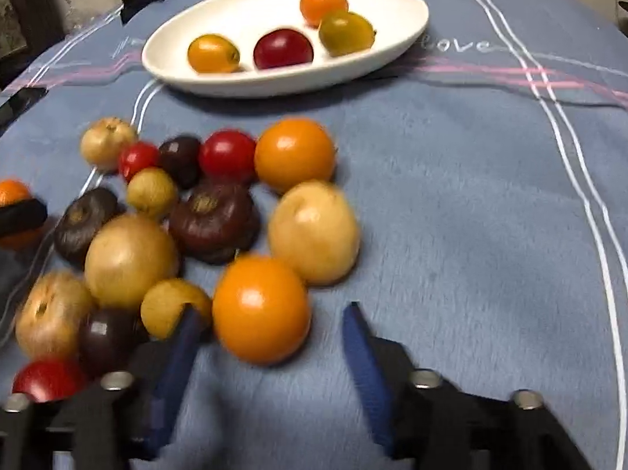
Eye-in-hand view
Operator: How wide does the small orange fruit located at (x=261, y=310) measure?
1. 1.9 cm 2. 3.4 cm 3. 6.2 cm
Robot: 2
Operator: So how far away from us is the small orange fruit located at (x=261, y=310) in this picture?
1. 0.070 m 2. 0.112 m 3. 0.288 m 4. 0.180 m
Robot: 2
